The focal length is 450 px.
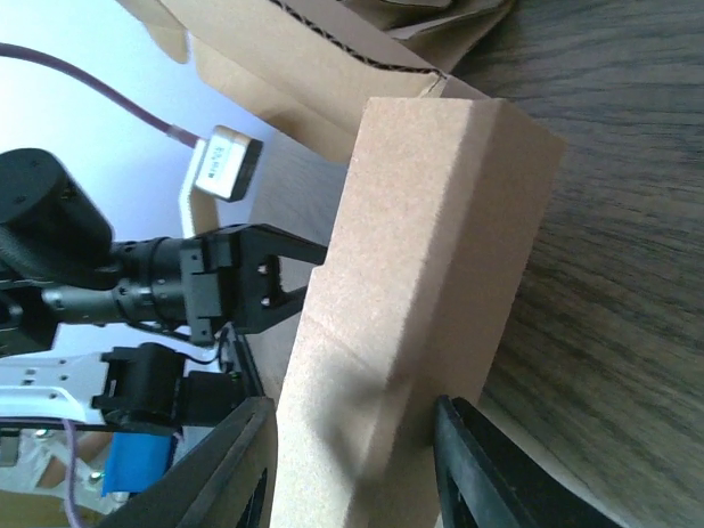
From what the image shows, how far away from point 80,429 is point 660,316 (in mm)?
530

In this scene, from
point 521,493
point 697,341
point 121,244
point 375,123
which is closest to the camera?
point 521,493

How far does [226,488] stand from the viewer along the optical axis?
2.58 inches

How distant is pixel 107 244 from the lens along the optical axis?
0.887 feet

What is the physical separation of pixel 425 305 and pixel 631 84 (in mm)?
145

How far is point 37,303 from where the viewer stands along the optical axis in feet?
0.952

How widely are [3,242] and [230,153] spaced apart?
0.416 feet

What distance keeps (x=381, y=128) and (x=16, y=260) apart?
232 mm

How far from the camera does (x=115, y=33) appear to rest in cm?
63.4

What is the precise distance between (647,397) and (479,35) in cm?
19.7

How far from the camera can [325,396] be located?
0.111 metres

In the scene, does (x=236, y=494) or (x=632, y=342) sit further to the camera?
(x=632, y=342)

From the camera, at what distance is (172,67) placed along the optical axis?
0.672m

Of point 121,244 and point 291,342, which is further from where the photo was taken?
point 291,342

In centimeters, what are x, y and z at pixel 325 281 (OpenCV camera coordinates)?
(-0.7, 0.5, 11.9)

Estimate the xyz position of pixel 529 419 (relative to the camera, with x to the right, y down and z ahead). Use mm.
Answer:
(72, 63, 180)

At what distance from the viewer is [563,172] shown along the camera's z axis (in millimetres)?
190

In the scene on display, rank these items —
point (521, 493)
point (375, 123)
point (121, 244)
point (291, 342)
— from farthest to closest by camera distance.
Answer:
point (291, 342) > point (121, 244) > point (375, 123) > point (521, 493)

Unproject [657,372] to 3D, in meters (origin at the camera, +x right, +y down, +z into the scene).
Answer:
(0.098, 0.035, 0.141)

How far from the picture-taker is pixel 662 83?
16.0cm

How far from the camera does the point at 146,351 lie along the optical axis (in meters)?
0.475

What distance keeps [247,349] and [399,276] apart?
0.509 metres

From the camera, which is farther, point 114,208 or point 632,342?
point 114,208
